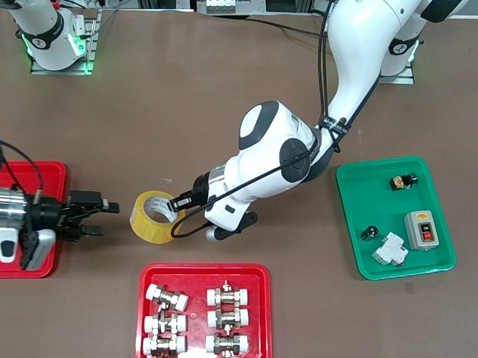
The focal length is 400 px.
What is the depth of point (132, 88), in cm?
125.4
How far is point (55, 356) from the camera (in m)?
0.991
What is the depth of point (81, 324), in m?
1.016
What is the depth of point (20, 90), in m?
1.254
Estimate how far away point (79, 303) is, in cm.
103.3
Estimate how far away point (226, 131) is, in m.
1.202
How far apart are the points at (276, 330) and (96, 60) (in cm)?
100.2
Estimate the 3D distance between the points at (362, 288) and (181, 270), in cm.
48.2
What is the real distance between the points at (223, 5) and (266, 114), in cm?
182.9
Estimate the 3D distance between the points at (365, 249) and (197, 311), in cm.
48.1
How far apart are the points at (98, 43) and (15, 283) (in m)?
0.802
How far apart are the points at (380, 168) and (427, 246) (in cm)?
25.3
